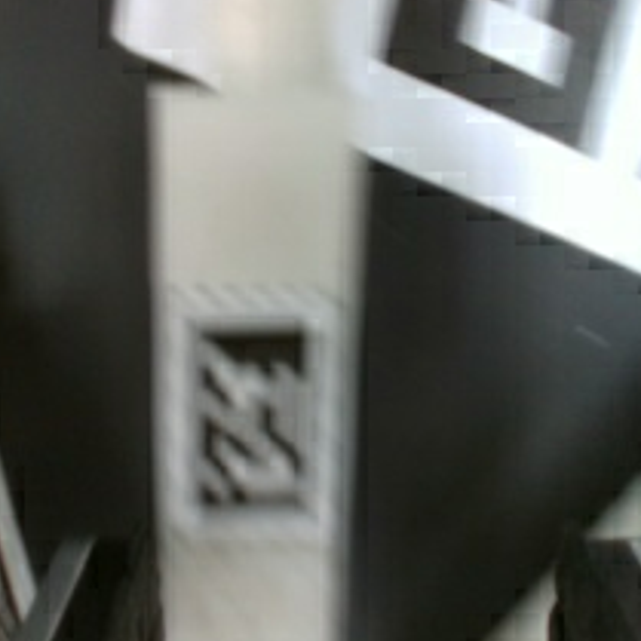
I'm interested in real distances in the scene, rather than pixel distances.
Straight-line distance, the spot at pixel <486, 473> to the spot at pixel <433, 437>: 1.3 centimeters.
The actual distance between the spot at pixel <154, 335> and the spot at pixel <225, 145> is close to 2.9 centimeters.
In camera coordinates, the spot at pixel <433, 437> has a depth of 11.1 centimeters.
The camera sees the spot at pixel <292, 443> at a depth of 11.1 centimeters.
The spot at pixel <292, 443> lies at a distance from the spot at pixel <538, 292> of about 5.8 centimeters.
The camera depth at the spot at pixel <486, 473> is 11.3 centimeters.
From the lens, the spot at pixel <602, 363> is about 10.8 centimeters away.
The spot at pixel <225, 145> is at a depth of 10.2 centimeters.
